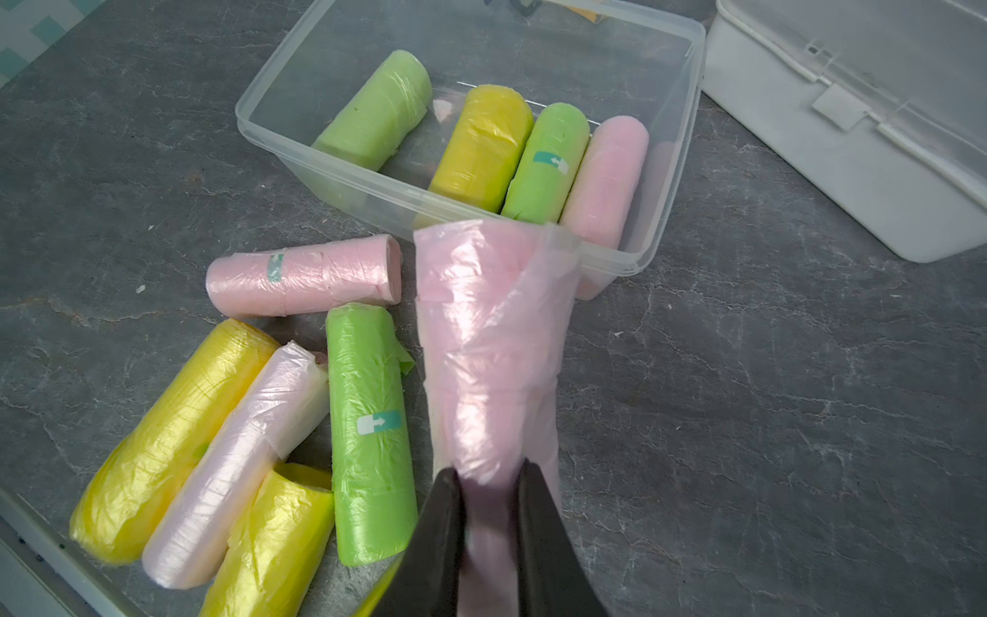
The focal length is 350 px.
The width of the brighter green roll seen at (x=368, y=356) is 4.6 cm.
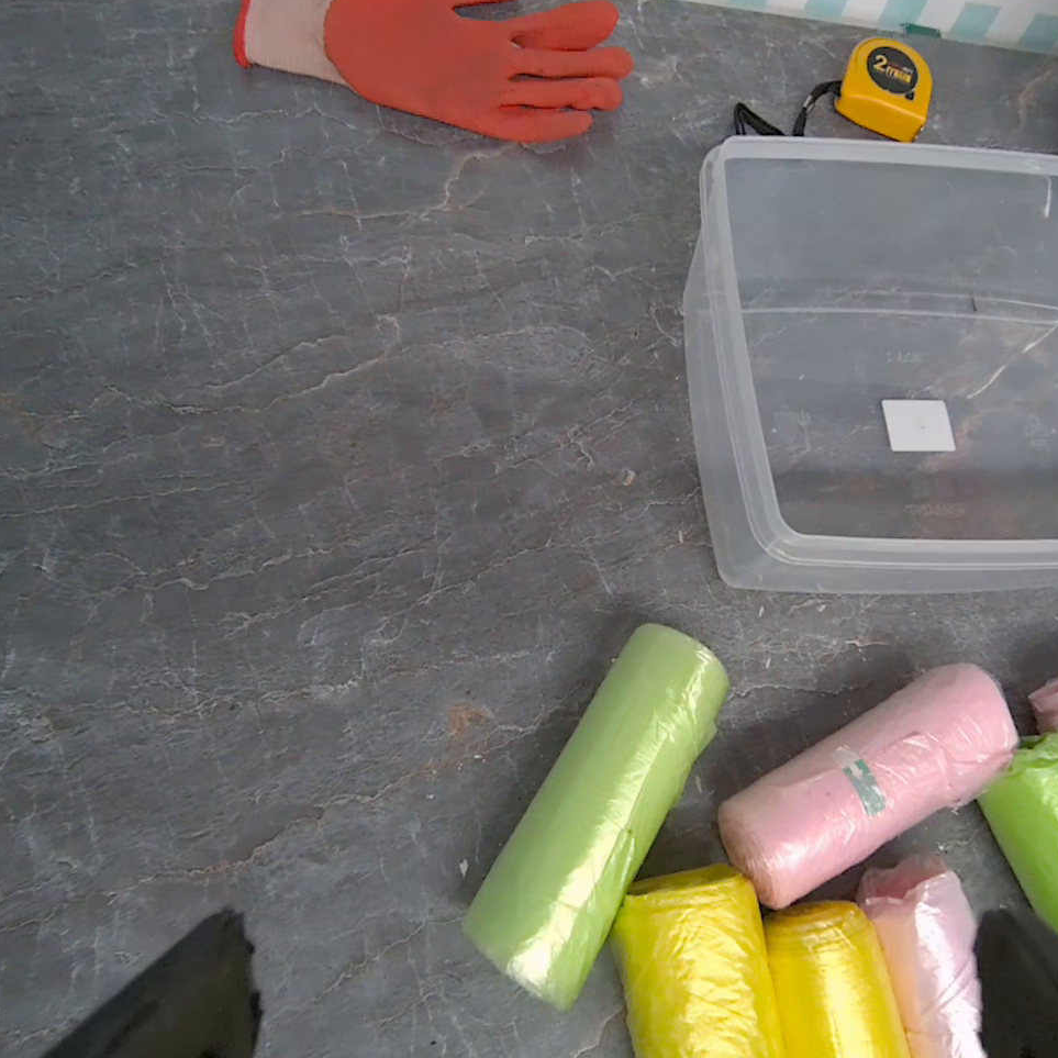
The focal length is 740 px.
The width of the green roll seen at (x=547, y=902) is 4.8 cm.
